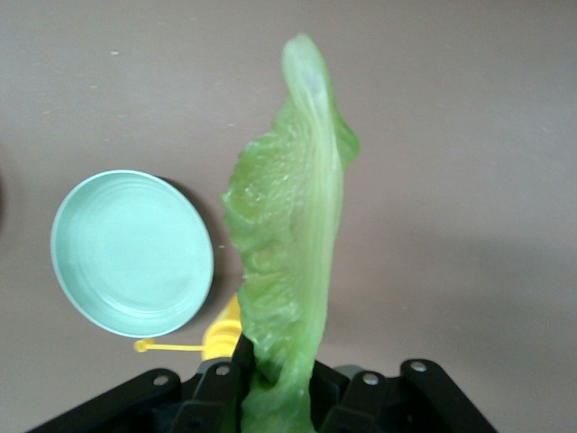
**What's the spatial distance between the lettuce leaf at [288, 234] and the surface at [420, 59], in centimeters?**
31.1

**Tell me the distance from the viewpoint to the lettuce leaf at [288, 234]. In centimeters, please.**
11.7

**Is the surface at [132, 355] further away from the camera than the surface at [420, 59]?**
yes

